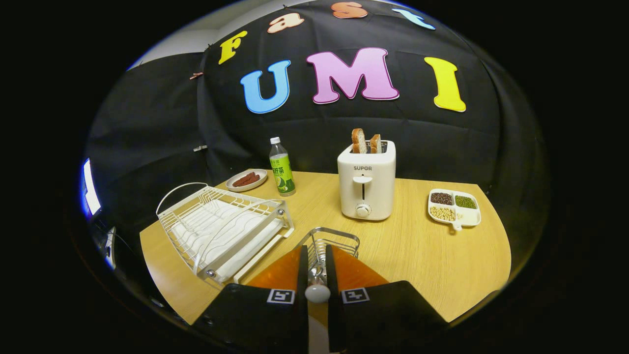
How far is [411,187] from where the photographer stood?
0.447 meters

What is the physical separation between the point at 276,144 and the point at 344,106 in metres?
0.319

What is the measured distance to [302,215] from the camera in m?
0.397

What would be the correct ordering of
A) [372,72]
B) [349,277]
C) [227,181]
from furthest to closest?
[227,181] > [372,72] > [349,277]

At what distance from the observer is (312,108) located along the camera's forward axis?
23.22 inches

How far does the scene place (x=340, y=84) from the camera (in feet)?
1.639

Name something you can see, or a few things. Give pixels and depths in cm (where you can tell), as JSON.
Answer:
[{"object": "spoon", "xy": [317, 293]}, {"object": "green-labelled bottle", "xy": [281, 168], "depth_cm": 46.0}, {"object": "white wire dish rack", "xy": [224, 225]}, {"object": "white toaster", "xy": [365, 184], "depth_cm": 29.5}, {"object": "small wire basket", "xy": [338, 237]}]

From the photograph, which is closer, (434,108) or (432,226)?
(432,226)

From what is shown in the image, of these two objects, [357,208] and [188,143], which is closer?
[357,208]

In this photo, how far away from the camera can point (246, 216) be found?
399 millimetres

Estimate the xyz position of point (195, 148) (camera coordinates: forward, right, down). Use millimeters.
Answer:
(825, -826, -269)

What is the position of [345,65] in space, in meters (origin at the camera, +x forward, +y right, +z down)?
(0.449, 0.104, -0.520)

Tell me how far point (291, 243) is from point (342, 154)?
24.0cm

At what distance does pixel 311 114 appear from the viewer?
606mm

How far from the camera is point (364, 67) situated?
0.432m

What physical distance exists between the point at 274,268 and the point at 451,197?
0.454 m

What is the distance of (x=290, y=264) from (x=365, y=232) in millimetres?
237

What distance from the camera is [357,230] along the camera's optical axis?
12.45 inches
